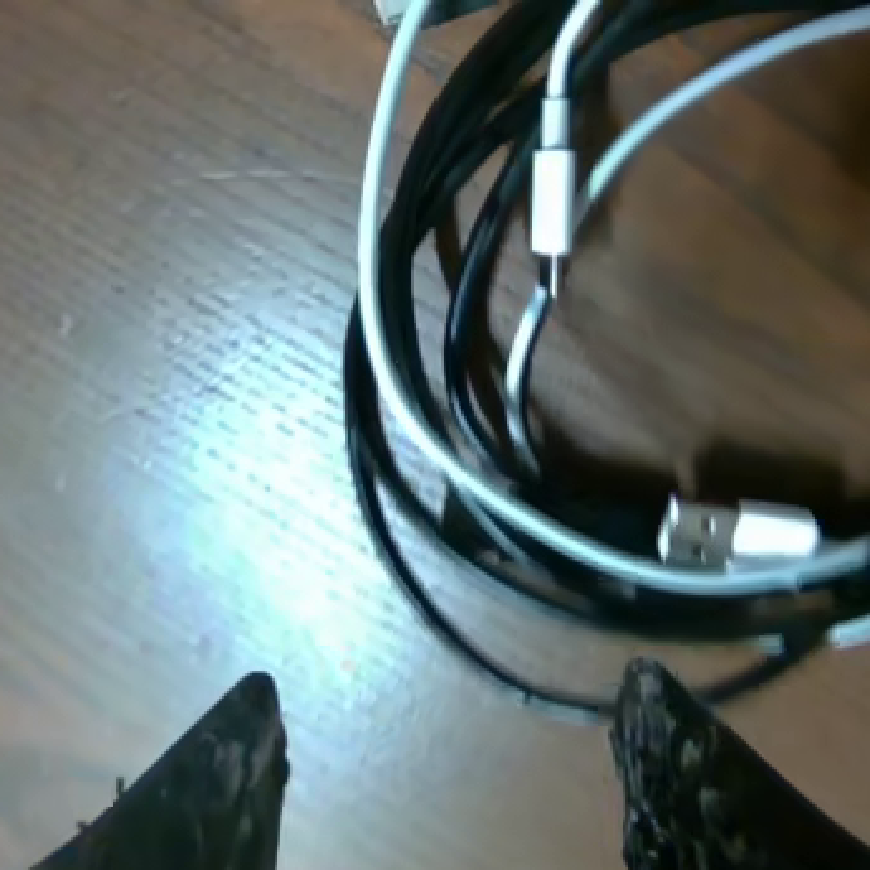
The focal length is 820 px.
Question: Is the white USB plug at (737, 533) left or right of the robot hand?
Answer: right

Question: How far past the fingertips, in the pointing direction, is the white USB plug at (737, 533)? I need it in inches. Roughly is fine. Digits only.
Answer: 2

